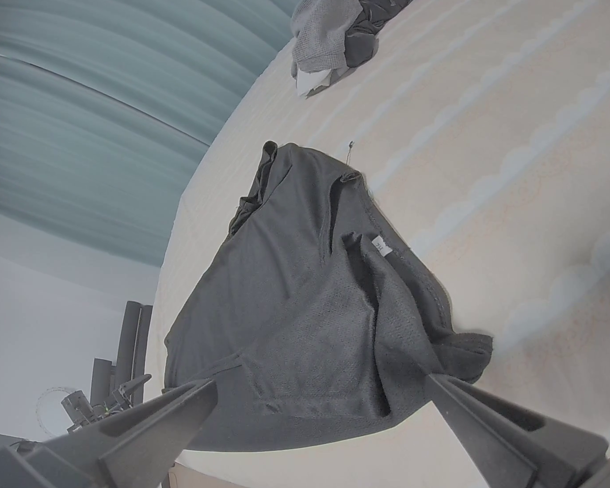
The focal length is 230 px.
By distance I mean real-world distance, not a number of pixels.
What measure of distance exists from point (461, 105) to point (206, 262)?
0.499 m

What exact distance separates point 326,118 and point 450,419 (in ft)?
1.136

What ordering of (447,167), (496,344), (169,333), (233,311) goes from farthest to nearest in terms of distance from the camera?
(169,333), (233,311), (447,167), (496,344)

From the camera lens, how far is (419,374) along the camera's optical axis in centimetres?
10.0

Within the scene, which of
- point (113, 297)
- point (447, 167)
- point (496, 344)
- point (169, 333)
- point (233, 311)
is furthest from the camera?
point (113, 297)

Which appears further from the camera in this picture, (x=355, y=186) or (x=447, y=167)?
(x=355, y=186)

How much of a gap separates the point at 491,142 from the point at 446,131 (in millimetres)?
40

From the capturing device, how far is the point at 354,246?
171 millimetres

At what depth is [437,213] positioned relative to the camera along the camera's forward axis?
0.468 feet

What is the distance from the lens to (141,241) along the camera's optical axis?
2093mm

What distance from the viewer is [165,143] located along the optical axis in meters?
1.450

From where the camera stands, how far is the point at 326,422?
0.447ft

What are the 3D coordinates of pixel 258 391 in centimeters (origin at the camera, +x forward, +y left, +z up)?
(18.7, 4.5, -13.7)

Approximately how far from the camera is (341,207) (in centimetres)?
21.5

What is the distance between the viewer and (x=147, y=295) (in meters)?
2.181

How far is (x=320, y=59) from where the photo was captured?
292 millimetres

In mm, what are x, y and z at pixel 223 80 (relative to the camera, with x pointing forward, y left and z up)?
(1242, 514, 1033)

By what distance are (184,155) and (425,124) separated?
5.869 feet

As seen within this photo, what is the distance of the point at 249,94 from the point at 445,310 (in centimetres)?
126.1

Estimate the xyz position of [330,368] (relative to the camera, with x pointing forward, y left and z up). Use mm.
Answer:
(152, -19, -91)

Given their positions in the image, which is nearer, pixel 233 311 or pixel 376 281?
pixel 376 281

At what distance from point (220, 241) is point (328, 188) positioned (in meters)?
0.301

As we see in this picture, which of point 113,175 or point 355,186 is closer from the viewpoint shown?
point 355,186
